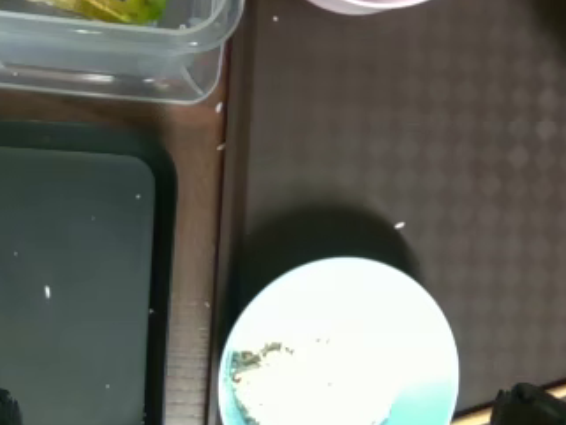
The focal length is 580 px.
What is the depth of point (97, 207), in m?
0.301
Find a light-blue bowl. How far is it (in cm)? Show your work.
Location: (342, 293)
Endpoints: (221, 381), (457, 381)
Span in the image = 457 - 221 = 236 px
Physical span ~ 11.9 cm
Depth = focal length * physical span / span in the image = 580 * 11.9 / 236 = 29.2 cm
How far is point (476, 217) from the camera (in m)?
0.337
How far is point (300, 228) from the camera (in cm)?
31.9
